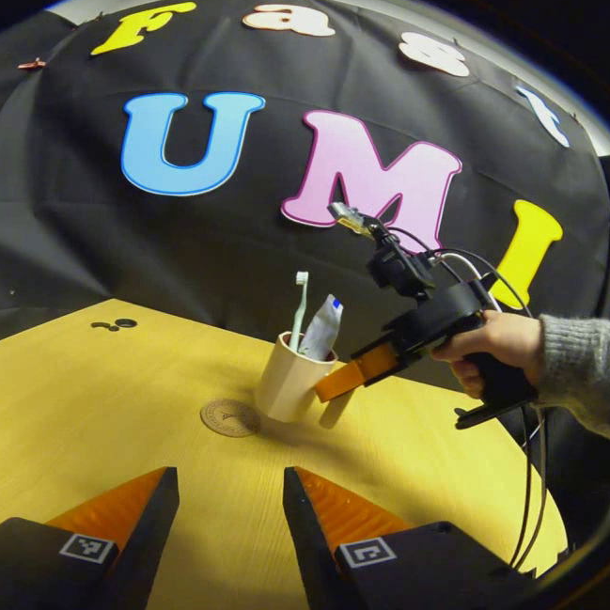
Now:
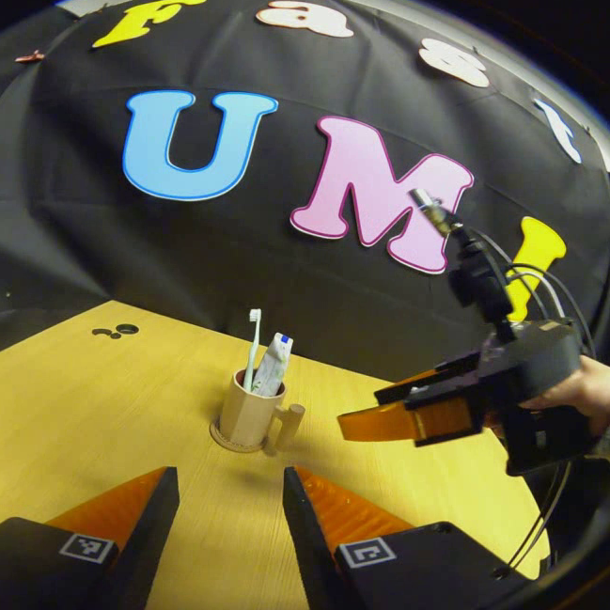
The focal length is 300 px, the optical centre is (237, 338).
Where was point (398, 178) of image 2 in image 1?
[385, 166]
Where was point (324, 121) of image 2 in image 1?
[310, 115]
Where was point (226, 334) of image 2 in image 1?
[224, 329]
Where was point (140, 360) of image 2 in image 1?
[139, 352]
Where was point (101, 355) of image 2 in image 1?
[99, 347]
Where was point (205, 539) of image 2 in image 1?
[186, 521]
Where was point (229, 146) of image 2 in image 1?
[221, 142]
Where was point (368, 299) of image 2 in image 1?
[365, 287]
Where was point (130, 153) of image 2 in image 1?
[128, 153]
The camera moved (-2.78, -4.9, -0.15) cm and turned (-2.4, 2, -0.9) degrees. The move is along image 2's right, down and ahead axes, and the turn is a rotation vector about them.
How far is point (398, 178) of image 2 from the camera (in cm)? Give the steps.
Match in image 1: (385, 166)
Lens distortion: too large to triangulate
Estimated depth ≈ 45.5 cm
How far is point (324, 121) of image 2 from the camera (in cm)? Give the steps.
Match in image 1: (310, 115)
Lens distortion: too large to triangulate
Estimated depth ≈ 42.4 cm
